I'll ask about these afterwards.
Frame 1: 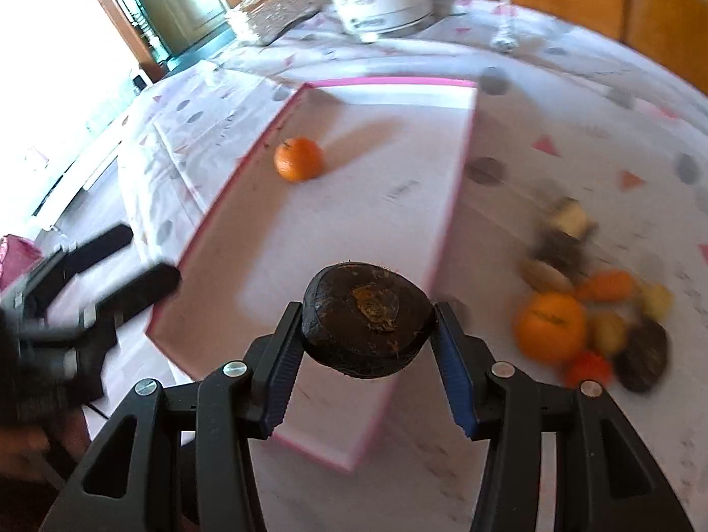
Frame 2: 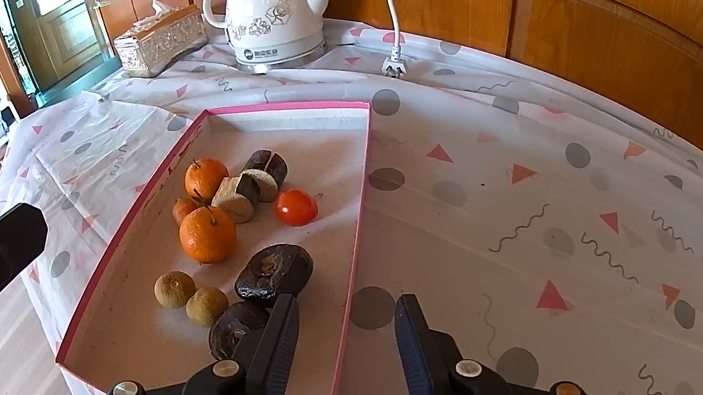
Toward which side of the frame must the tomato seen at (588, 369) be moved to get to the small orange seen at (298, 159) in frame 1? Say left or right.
left
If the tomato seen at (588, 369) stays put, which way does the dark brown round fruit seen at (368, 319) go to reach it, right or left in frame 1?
right
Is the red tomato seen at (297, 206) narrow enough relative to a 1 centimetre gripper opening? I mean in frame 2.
no
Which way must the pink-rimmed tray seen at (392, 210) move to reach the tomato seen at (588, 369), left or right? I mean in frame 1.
right
